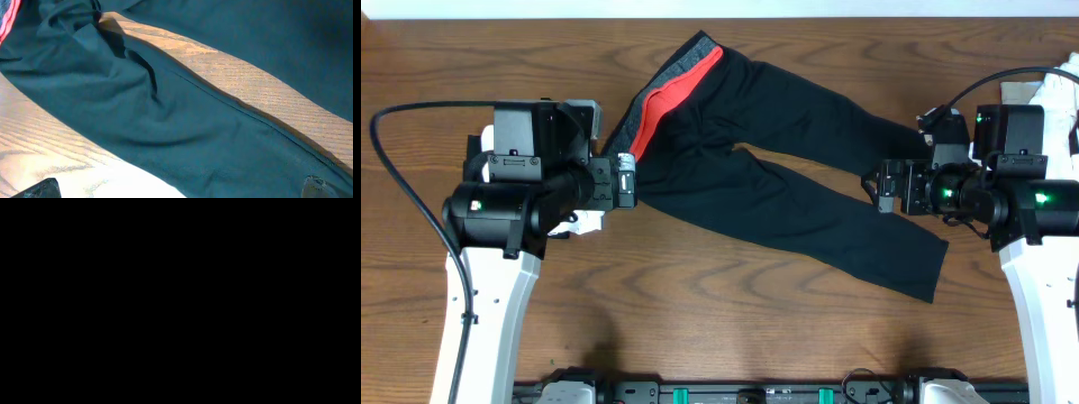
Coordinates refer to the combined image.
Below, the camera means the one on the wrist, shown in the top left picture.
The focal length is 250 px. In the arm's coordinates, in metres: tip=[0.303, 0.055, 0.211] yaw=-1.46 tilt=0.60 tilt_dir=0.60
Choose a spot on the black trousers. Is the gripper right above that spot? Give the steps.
Black trousers: pixel (204, 124)
Going straight down, the gripper lands at: (234, 152)
Error right in the picture ~ -0.037 m
Error up in the picture ~ 0.035 m
Picture right, in the arm's axes = (cos(yaw), sin(yaw)) = (cos(-1.46), sin(-1.46)) = (0.111, -0.994)
Picture up, in the arm's axes = (-sin(yaw), cos(yaw)) = (0.994, 0.111)
Move = error right * picture right + error up * picture up = -0.037 * (0.111, -0.994) + 0.035 * (0.994, 0.111) = (0.031, 0.041) m
Target = tip + move = (0.303, 0.055) + (0.031, 0.041) = (0.334, 0.096) m
Length of the move = sqrt(0.031**2 + 0.041**2) = 0.051 m
Lined up (within 0.02 m)? 0.051 >= 0.02, so no
